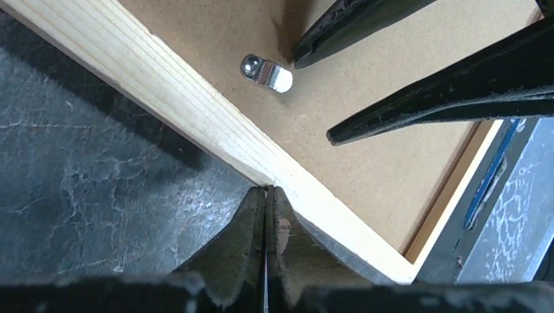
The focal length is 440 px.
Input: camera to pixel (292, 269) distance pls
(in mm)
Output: 81
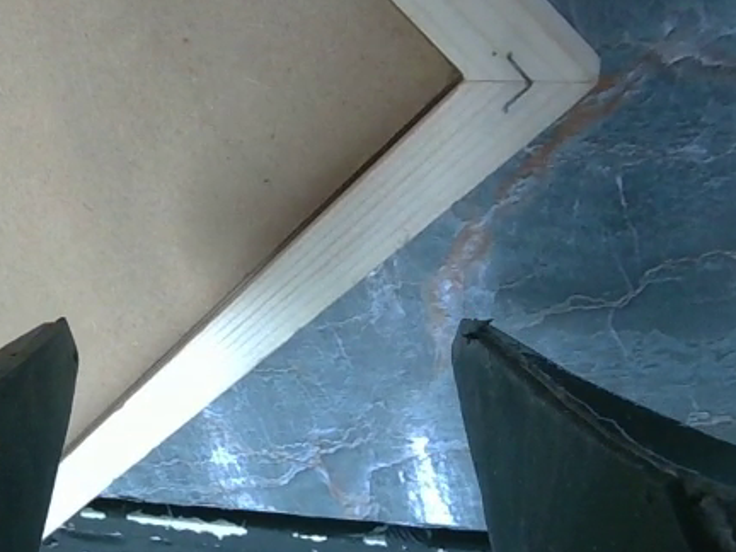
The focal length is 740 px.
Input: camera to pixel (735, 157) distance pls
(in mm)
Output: 139
